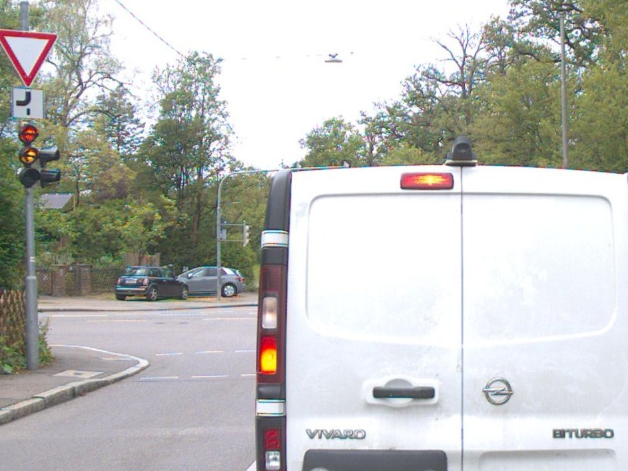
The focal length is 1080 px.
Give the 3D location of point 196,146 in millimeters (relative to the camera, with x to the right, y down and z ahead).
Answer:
(-7236, -5330, 69103)

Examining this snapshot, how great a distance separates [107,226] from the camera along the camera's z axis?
50.2m

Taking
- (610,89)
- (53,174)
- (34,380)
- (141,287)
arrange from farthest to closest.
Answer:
(53,174), (141,287), (610,89), (34,380)

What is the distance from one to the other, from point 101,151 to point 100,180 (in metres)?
3.24

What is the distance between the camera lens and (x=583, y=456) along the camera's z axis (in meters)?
4.49

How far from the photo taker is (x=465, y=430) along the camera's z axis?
14.9 ft

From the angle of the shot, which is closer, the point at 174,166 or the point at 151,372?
the point at 151,372

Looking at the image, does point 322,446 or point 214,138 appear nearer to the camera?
point 322,446

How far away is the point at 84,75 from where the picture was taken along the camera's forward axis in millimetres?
66768

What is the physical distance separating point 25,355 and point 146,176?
51174 mm

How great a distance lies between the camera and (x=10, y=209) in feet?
52.9

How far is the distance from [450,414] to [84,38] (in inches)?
2560

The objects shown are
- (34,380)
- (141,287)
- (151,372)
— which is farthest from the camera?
(141,287)

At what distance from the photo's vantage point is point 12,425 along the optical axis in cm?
1120

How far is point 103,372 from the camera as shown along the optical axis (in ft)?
51.7

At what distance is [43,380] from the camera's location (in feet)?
46.9

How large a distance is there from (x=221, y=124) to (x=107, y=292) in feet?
75.3

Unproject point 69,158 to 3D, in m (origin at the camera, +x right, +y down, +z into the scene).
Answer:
(-12.35, -3.69, 57.05)

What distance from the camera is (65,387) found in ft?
43.7

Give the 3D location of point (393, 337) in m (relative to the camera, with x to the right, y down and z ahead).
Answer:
(0.34, 0.42, 4.60)

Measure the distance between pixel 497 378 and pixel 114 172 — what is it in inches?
2128

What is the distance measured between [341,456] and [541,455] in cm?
85
